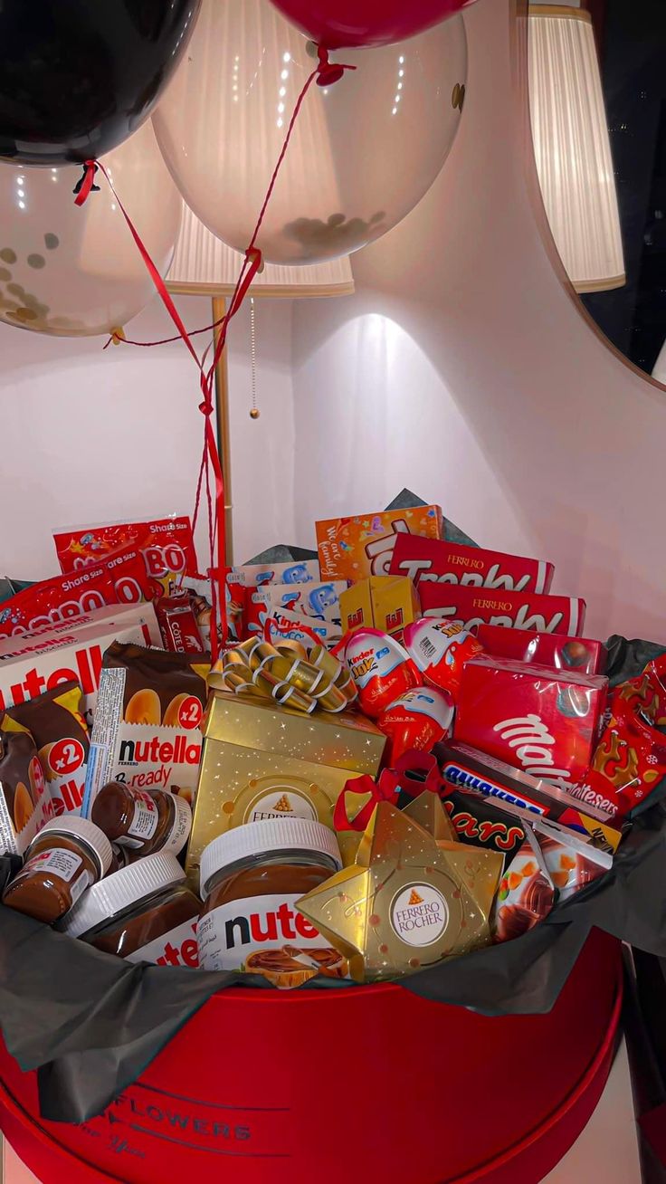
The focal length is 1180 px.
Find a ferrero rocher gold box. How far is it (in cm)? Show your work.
Position in the image: (274, 764)
Edges: (196, 795), (376, 729)
Size in pixels = sqrt((376 - 196)^2 + (795 - 729)^2) = 192 px
Actual size: about 13.2 cm
Distance = focal length * actual size / size in pixels = 1180 * 13.2 / 192 = 81.1 cm
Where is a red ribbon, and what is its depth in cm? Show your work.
Position in the image: (207, 374)
Edges: (212, 658), (320, 47)
Size in pixels = sqrt((320 - 212)^2 + (658 - 47)^2) = 620 px
Actual size: about 44.5 cm
Distance = focal length * actual size / size in pixels = 1180 * 44.5 / 620 = 84.7 cm
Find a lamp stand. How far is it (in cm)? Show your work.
Position in the image: (223, 426)
Edges: (218, 296), (230, 564)
Size in pixels = sqrt((230 - 218)^2 + (564 - 296)^2) = 268 px
Actual size: about 32.6 cm
Distance = focal length * actual size / size in pixels = 1180 * 32.6 / 268 = 143.5 cm
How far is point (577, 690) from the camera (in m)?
0.84
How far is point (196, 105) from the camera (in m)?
0.84
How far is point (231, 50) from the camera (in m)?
0.84
